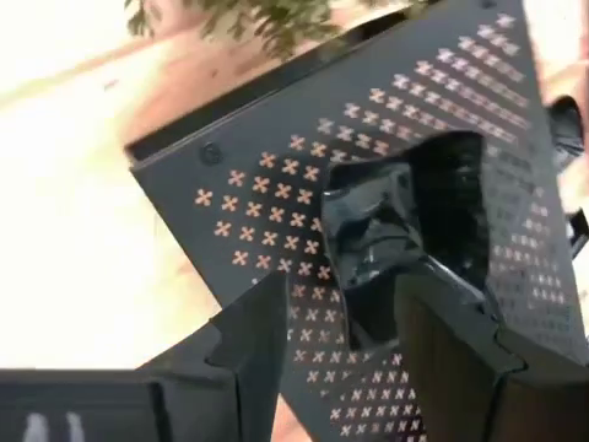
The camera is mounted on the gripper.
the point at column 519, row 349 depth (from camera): 64 mm
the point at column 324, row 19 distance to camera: 190 mm
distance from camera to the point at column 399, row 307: 102 mm
